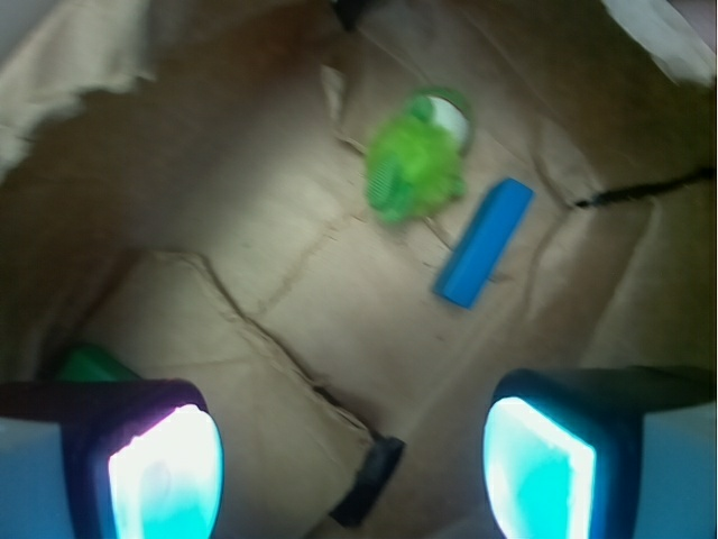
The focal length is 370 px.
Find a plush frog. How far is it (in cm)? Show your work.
Position in the image: (417, 170)
Edge pixels: (366, 156), (462, 156)
Span in pixels = 462 - 366 = 96 px
Real span: about 4.7 cm
Distance from the camera = focal length * real span / span in pixels = 370 * 4.7 / 96 = 18.1 cm
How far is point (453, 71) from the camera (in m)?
0.20
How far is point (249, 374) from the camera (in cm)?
20.2
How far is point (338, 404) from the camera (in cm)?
19.9
